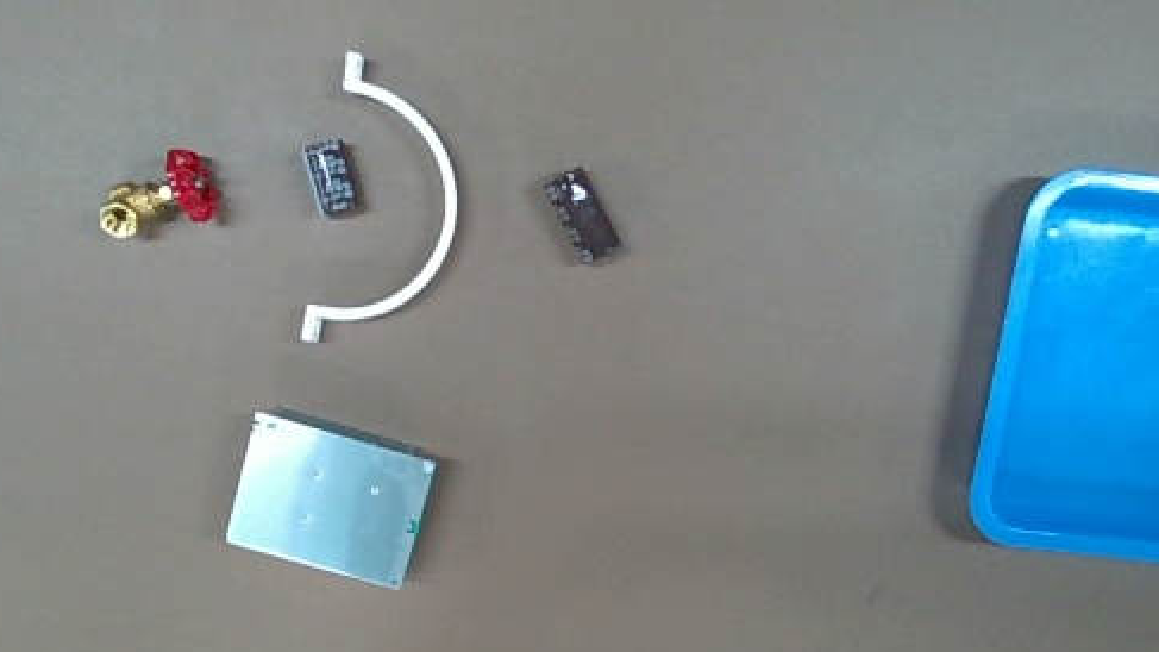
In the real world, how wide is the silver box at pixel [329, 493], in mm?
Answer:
128
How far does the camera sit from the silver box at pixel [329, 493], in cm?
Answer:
65.2
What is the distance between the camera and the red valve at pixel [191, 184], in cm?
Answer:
61.1
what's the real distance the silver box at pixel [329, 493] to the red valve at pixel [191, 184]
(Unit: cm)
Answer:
23.0
